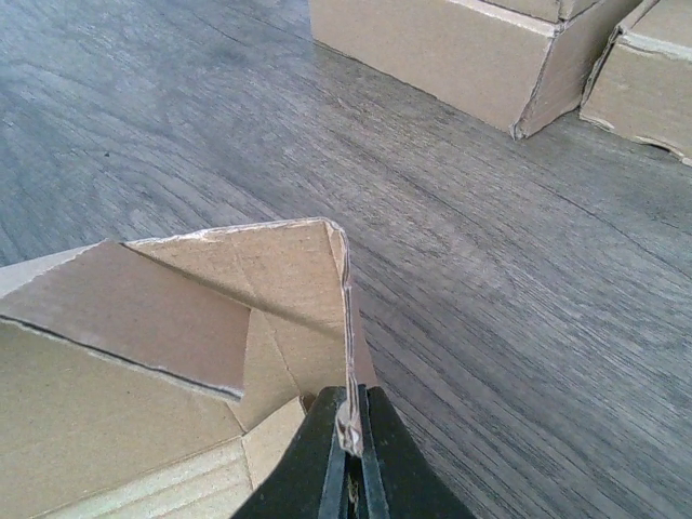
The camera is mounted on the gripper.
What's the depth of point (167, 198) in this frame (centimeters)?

That's 23.7 centimeters.

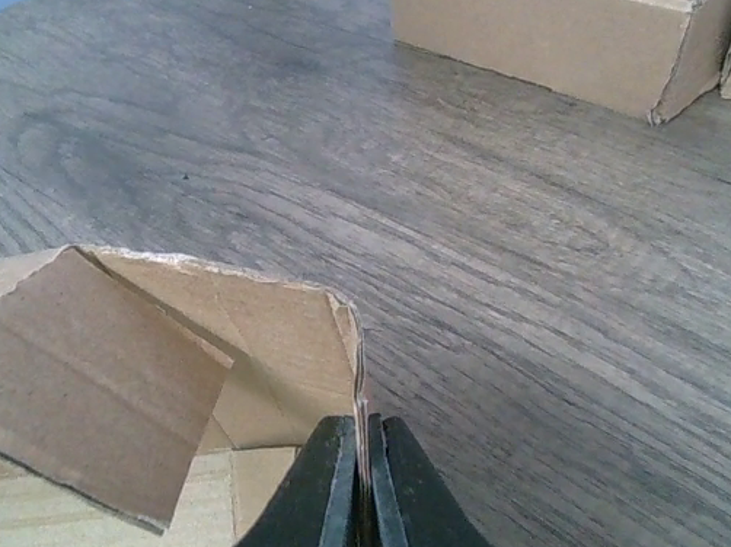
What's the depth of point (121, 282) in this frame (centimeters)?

That's 11.0 centimeters.

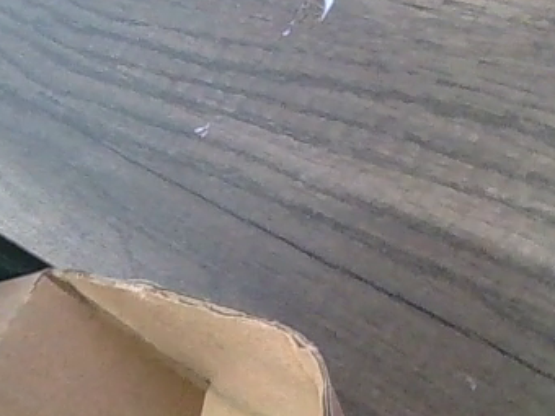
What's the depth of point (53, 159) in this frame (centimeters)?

That's 27.4 centimeters.

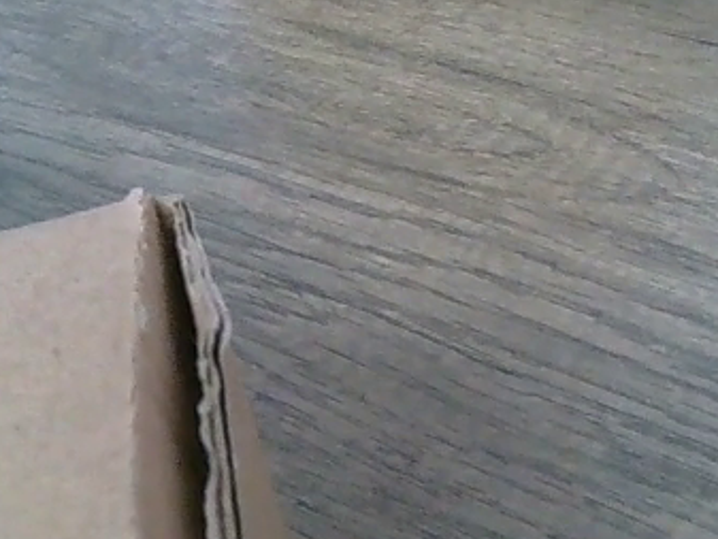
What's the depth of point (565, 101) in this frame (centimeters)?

That's 24.3 centimeters.

